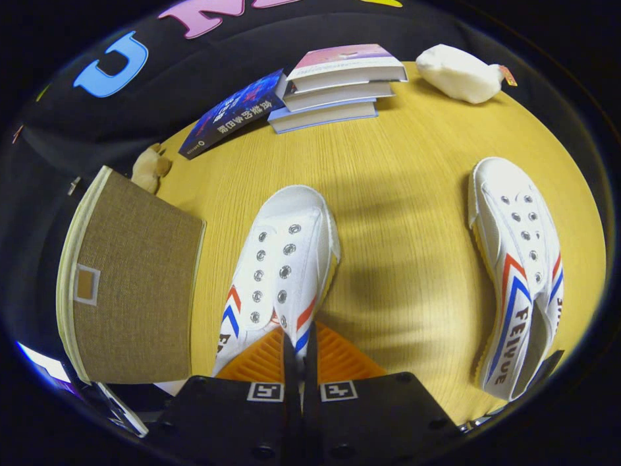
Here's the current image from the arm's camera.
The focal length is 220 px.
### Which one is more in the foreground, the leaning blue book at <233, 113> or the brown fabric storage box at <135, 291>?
the brown fabric storage box

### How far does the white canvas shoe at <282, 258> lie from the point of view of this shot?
approximately 15.2 centimetres

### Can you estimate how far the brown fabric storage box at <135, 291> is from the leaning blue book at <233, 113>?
approximately 33.8 centimetres

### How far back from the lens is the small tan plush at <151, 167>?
approximately 40.9 centimetres

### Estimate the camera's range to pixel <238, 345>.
approximately 12.7 centimetres

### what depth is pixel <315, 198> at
approximately 17.3 centimetres

